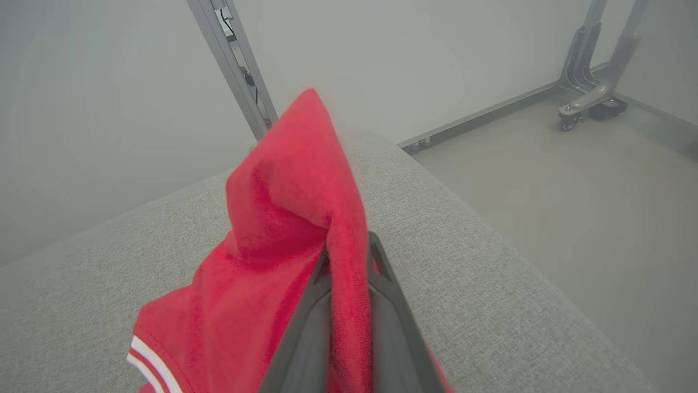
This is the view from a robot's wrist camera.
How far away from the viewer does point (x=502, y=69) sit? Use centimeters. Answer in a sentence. The camera is 76.7 cm from point (x=502, y=69).
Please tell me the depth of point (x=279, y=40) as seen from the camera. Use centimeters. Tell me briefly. 52.6 cm, roughly.
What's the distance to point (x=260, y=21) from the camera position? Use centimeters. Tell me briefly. Roughly 49.6 cm.
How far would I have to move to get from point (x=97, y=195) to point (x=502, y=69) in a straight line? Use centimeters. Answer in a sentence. My estimate is 106.5 cm.
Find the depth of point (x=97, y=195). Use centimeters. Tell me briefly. Looks like 55.7 cm.
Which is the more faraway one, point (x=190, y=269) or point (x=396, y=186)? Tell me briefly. Probably point (x=396, y=186).
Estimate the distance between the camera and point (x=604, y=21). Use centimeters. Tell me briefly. Estimated at 73.6 cm.
